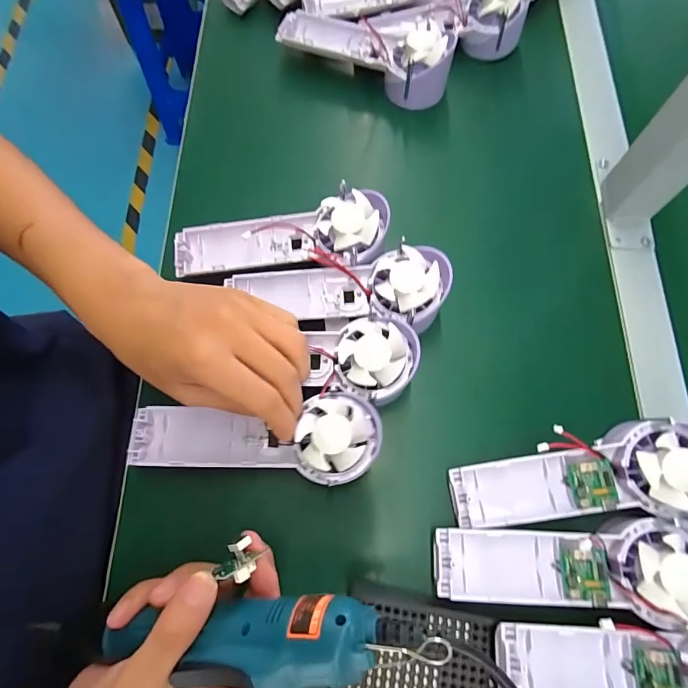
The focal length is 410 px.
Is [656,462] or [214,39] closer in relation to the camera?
[656,462]

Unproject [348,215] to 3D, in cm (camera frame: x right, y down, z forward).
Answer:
(0.4, -10.2, 33.7)

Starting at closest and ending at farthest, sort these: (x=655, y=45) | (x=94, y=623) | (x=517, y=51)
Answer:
(x=94, y=623) < (x=517, y=51) < (x=655, y=45)

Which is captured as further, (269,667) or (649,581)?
(649,581)

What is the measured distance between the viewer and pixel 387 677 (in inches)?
10.00

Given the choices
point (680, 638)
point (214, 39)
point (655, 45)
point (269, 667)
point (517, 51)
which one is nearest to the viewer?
point (269, 667)

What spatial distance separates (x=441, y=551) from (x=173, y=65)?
1.70 meters

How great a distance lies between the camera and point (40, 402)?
349 mm

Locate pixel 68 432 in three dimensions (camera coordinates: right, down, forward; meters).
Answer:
(-0.232, 0.077, 0.351)

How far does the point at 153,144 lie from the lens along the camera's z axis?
4.470 ft

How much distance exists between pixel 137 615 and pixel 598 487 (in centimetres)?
30.2

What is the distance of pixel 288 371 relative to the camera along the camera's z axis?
0.26m

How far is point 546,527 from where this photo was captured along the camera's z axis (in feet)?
0.88

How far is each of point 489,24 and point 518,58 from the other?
0.05 m

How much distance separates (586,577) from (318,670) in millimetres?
182

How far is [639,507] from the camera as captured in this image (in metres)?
0.27

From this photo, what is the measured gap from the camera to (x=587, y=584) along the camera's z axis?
255mm

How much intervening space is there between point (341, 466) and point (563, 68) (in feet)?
1.51

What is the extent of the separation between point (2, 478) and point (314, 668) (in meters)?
0.28

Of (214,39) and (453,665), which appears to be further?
(214,39)

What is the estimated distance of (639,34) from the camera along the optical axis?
1281mm

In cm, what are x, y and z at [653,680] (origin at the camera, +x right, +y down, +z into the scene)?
(18.3, 19.9, 23.0)

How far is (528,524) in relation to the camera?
0.27 metres
